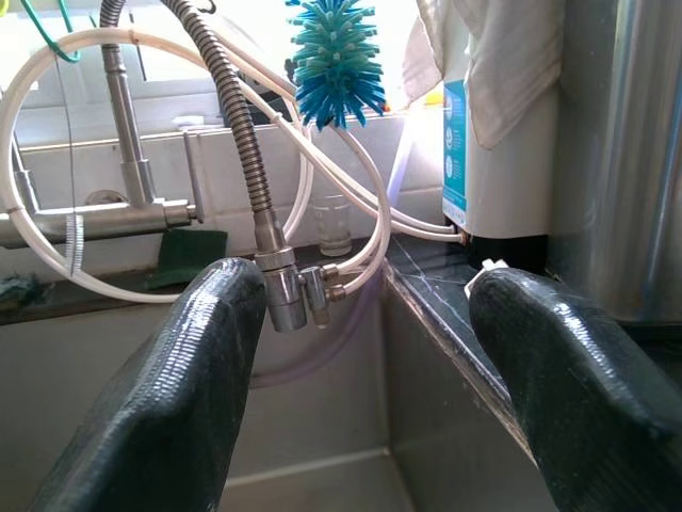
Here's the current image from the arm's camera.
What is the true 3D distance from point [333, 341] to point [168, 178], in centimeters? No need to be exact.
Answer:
It comes to 21 cm.
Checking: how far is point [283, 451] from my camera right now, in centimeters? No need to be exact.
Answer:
The depth is 45 cm.
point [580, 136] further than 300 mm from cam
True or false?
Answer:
False.
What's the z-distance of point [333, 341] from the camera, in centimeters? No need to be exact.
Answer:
Roughly 42 cm from the viewpoint.
